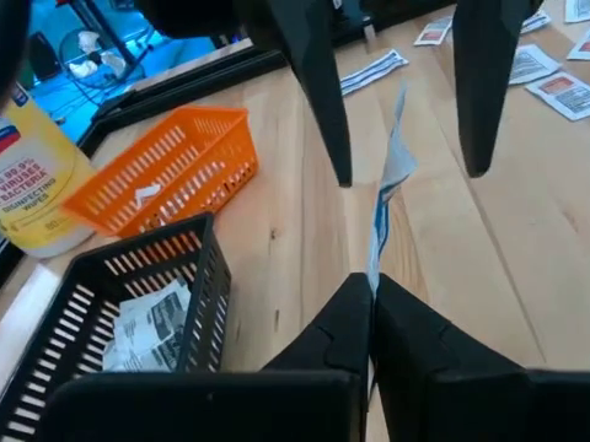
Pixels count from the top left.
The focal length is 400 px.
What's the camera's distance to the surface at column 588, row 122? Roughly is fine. about 0.26 metres
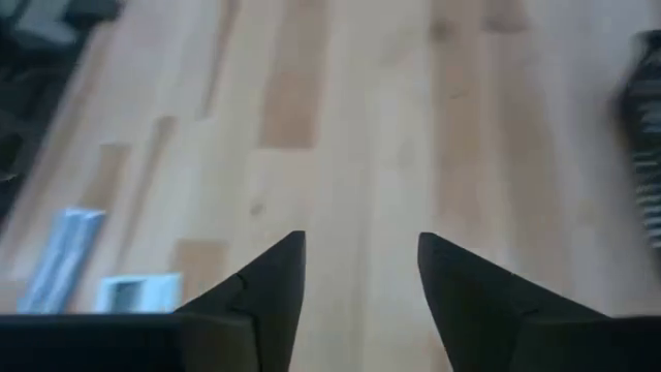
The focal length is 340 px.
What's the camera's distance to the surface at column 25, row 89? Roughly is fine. about 0.29 metres
